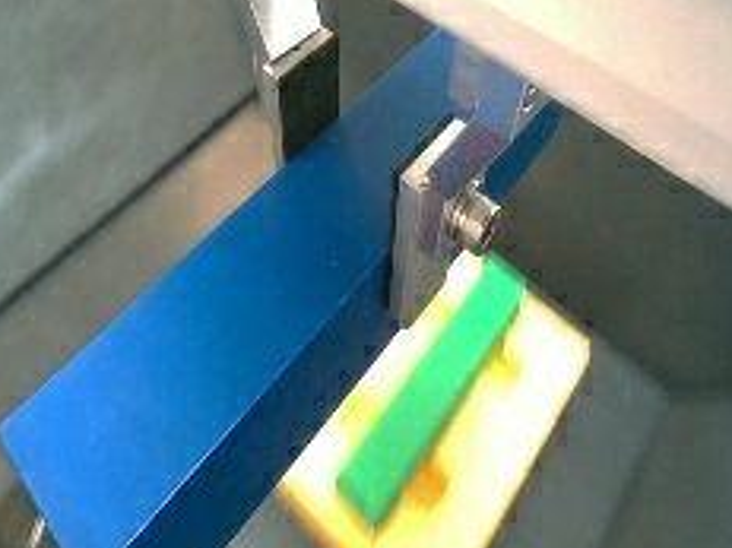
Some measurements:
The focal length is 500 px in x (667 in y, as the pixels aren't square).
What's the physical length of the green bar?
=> 204 mm
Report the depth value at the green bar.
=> 349 mm
